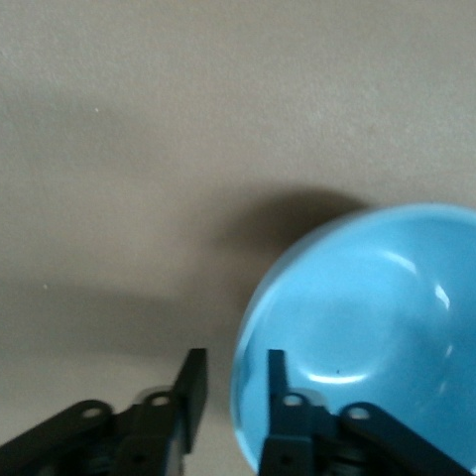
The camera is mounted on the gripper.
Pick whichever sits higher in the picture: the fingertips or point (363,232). point (363,232)
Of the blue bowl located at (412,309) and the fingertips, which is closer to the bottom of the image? the fingertips
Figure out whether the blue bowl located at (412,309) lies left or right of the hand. right
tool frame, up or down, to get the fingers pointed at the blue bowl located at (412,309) up
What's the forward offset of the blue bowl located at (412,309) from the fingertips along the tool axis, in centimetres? 2.5
